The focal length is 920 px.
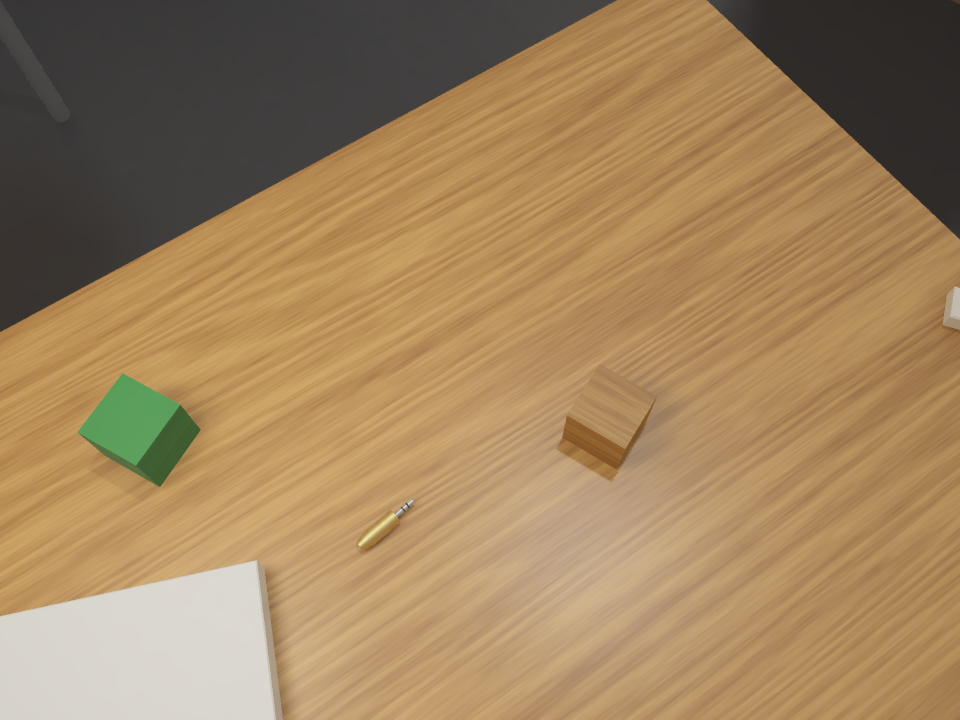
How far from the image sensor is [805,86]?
1.549 meters

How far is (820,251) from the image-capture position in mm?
623

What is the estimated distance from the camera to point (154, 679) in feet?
1.619

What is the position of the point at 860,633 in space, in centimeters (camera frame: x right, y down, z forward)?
(21.4, 15.4, 51.9)

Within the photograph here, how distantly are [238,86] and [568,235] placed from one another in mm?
1107

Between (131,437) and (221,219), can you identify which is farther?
(221,219)

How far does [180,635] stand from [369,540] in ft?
0.372

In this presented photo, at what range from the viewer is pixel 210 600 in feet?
1.675

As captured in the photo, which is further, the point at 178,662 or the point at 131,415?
the point at 131,415

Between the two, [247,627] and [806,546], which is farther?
[806,546]

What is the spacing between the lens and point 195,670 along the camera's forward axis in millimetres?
495

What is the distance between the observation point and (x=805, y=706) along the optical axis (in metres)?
0.504

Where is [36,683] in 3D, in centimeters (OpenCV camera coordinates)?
(-23.7, 17.3, 49.3)

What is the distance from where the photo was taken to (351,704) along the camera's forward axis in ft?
1.661

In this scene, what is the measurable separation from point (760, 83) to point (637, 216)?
0.152m

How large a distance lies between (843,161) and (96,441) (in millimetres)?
526

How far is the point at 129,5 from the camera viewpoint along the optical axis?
64.52 inches
